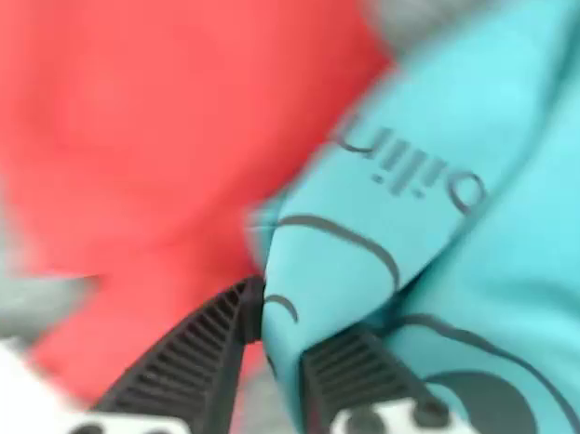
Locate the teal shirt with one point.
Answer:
(460,229)

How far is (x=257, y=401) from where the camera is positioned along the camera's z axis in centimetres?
19.1

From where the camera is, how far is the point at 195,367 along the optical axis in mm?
91

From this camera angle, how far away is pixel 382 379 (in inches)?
3.41

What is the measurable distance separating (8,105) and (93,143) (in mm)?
36

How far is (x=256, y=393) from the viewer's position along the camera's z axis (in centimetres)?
19.1

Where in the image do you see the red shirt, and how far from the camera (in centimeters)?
(135, 135), 16.6 centimeters

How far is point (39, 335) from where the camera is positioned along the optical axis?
0.657ft

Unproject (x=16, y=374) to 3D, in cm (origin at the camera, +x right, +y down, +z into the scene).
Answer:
(-12.8, 7.4, 19.6)

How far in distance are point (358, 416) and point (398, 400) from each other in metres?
0.010

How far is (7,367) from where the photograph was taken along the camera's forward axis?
19.7cm

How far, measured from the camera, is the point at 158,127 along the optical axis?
0.540 feet

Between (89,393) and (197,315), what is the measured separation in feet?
0.389

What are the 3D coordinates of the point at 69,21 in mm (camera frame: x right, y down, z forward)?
(-83, -74, 160)

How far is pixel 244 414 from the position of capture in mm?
191

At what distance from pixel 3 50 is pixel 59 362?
0.440 feet
